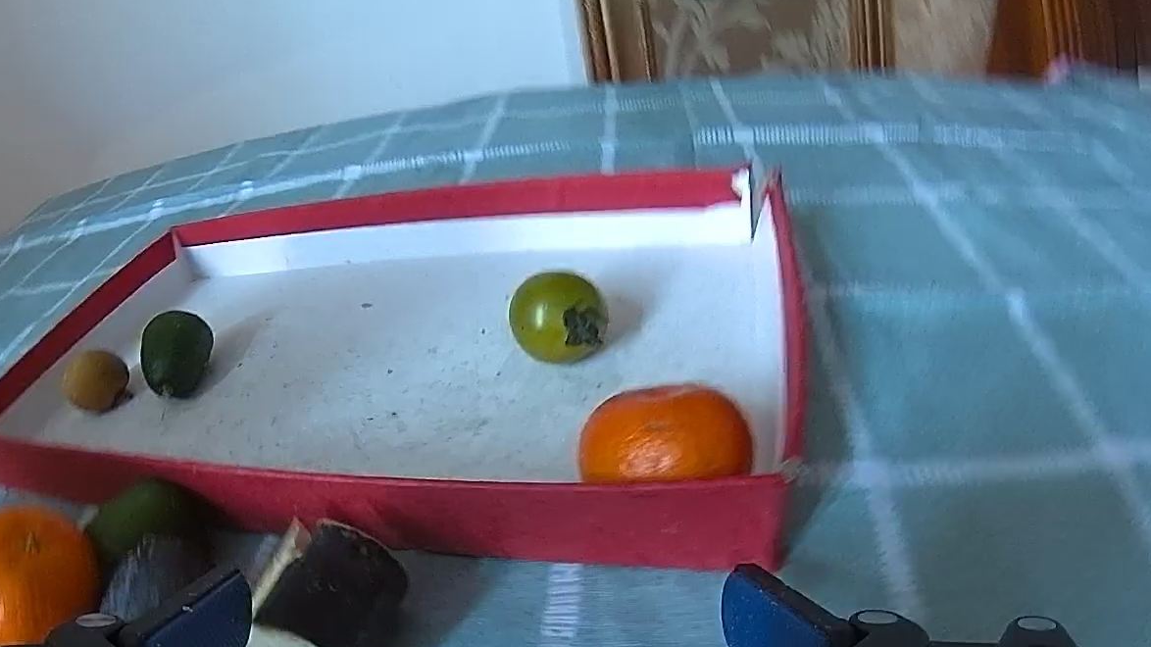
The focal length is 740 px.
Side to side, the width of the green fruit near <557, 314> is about 3.4 centimetres.
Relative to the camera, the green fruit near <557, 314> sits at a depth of 24.4 centimetres.
